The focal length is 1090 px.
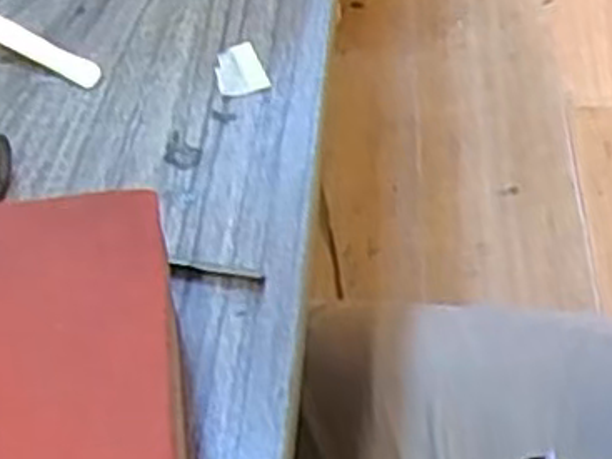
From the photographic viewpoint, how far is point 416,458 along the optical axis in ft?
1.36

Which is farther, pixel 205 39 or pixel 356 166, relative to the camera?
pixel 356 166

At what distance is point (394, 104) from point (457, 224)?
0.624 feet

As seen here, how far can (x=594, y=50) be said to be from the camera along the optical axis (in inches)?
57.41

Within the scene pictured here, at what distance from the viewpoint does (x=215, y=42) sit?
0.31m

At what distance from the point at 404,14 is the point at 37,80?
4.198 ft

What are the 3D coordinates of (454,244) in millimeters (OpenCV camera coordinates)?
(174, 18, 1279)

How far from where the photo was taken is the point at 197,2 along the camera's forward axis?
323 mm

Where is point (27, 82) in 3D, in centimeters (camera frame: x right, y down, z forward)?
(-7.7, -4.0, 29.9)

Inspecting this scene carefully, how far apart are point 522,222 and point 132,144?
1.07 meters

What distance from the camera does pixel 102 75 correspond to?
0.986ft

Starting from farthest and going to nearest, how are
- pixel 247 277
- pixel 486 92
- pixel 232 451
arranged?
1. pixel 486 92
2. pixel 247 277
3. pixel 232 451

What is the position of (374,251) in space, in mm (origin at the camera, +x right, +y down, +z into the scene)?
(78, 25, 1240)

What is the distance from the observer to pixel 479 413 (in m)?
0.41

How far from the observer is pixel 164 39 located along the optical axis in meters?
0.31

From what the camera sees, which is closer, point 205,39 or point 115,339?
point 115,339

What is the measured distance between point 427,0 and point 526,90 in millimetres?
261

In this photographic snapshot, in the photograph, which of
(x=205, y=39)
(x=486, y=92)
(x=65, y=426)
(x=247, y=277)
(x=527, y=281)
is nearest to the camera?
(x=65, y=426)

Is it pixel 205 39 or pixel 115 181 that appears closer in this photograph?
pixel 115 181

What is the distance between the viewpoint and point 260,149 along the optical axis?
28.2cm

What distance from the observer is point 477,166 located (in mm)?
1353

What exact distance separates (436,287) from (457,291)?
0.03 metres

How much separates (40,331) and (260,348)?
5.8cm
